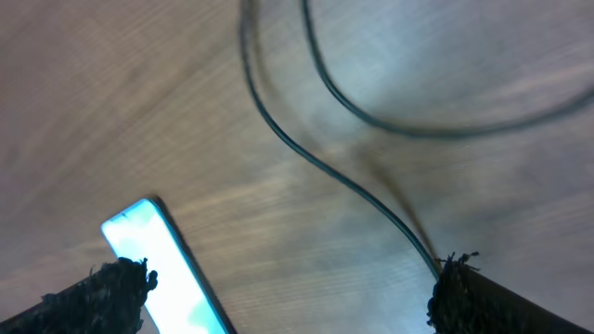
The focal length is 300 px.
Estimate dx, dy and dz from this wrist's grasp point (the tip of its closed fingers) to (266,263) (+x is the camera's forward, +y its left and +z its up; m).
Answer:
(0.153, 0.022, -0.045)

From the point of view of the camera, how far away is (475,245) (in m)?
0.20

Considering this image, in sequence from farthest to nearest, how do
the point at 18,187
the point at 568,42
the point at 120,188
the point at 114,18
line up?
the point at 18,187 > the point at 120,188 > the point at 114,18 > the point at 568,42

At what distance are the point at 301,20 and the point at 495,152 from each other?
152 mm

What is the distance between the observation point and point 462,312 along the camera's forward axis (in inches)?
3.25

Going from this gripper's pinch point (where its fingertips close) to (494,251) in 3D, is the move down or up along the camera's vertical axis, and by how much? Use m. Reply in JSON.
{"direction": "down", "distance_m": 0.022}

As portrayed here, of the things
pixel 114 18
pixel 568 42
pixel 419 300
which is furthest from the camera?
pixel 114 18

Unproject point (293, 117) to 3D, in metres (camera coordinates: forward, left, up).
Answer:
(0.219, 0.000, 0.035)

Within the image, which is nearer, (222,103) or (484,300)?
(484,300)

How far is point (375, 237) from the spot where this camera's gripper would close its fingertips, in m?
0.14

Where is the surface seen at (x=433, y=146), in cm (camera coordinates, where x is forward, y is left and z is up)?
(19.6, -9.1, 1.3)

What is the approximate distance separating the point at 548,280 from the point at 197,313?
0.27m

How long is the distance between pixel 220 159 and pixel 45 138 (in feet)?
0.64

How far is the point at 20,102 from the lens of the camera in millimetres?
296

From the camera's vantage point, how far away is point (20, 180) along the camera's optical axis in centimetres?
31.7

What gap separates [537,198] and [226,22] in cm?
23.9

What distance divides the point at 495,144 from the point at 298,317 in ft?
0.64

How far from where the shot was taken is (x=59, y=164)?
11.65 inches

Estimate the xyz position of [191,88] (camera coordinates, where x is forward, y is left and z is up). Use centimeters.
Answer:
(23.9, 8.2, 6.1)

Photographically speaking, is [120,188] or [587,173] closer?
[587,173]

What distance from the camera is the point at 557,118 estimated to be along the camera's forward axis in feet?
0.57

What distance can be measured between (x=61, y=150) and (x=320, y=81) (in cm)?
26.3

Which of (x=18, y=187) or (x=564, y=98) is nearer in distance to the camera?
(x=564, y=98)

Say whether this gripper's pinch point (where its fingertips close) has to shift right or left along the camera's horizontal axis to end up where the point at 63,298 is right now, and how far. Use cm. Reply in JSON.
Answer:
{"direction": "left", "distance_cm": 5.0}

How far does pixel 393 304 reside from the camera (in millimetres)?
223

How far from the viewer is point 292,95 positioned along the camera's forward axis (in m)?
0.22

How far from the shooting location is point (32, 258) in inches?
13.12
